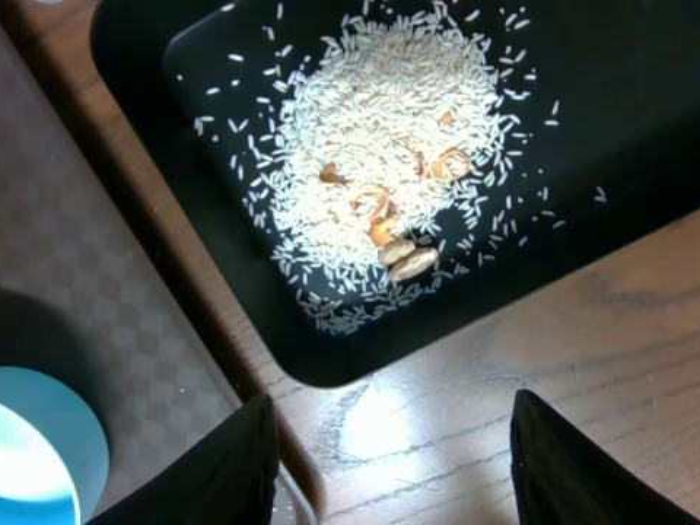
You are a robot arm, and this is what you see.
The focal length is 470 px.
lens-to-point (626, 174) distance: 220 millimeters
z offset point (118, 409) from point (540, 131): 50 millimeters
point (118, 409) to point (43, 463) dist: 54 millimeters
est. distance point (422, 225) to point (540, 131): 72 millimeters
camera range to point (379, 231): 230 millimeters
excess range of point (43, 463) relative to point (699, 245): 47 millimeters
